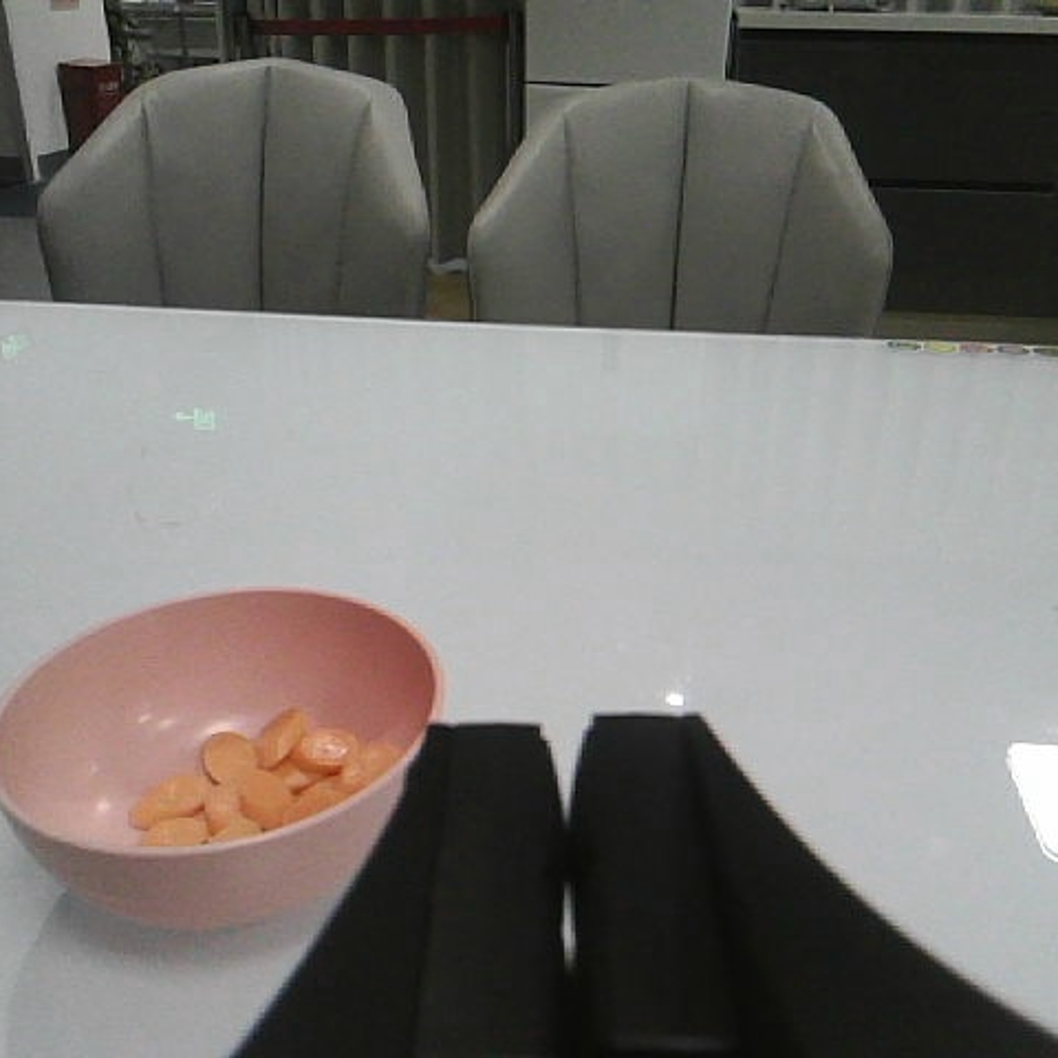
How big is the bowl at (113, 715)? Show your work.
Physical size ~ 12.6 cm
Edges: (11, 828), (442, 685)
Size in the image = sqrt((442 - 11)**2 + (828 - 685)**2) = 454 px
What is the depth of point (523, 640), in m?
0.472
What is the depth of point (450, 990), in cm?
7.7
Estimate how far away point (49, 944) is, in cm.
32.2
